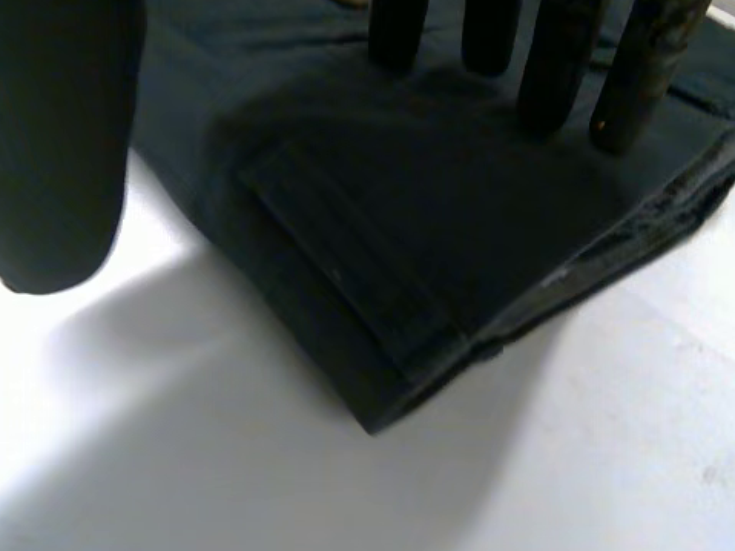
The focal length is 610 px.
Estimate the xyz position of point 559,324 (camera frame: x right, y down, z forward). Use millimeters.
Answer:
(55, 14, 173)

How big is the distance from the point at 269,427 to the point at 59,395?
0.134 feet

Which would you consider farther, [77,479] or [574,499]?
[574,499]

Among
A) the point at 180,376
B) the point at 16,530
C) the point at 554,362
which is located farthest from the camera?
the point at 554,362

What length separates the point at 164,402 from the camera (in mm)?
124

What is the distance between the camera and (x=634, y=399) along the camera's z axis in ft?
0.528

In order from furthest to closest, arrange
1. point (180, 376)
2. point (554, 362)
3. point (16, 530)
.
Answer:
point (554, 362), point (180, 376), point (16, 530)

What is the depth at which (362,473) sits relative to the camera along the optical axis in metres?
0.125

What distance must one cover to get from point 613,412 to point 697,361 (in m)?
0.044

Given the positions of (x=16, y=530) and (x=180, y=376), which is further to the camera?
(x=180, y=376)

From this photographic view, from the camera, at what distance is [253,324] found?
143 mm

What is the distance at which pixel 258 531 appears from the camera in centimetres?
11.2

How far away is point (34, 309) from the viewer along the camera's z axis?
0.130 meters

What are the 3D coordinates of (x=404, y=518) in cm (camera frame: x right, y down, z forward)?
(0.7, 4.7, 12.1)

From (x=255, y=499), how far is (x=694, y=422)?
4.66 inches

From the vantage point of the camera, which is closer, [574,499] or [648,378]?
[574,499]

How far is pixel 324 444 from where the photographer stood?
0.127 m

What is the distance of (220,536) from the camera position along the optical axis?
10.9cm

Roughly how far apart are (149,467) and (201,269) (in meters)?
0.052

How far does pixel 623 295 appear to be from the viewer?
0.629 ft

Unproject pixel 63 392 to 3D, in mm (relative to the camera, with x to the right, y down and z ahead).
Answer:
(-59, 22, 120)

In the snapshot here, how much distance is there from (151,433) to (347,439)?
1.53 inches
